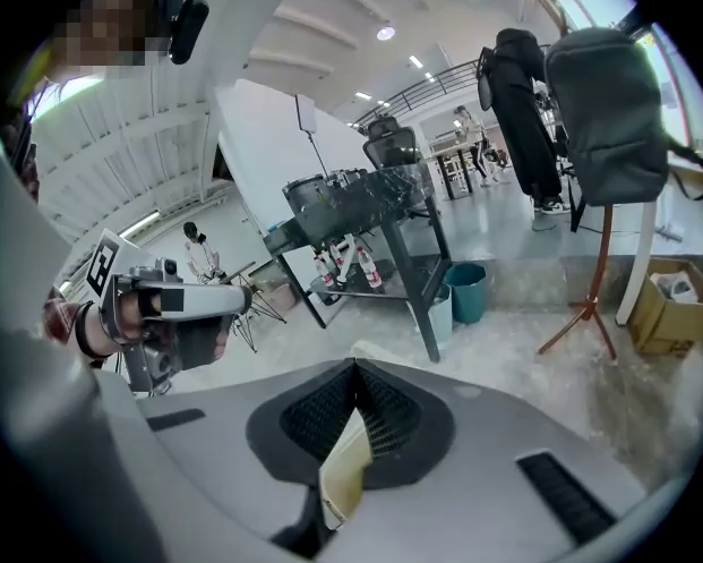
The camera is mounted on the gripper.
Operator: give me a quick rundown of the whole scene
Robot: Wide-angle view from a gripper in a bright, white-walled indoor workspace, with a thin pale item at its dark jaws. A hand on the left holds another gripper-like device with a black and white marker. Behind are a black table with bottles on its lower shelf, a dark backpack, a cardboard box and a few people.
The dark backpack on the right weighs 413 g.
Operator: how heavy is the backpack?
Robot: 413 g
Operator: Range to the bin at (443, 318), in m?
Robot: Roughly 0.74 m from the viewpoint.
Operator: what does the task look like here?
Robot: Gripping a thin, pale yellowish item
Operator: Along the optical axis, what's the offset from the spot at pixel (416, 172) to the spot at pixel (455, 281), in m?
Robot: 0.31 m behind.
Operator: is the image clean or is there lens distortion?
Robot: There's strong fisheye distortion, with dark vignetting at the corners.
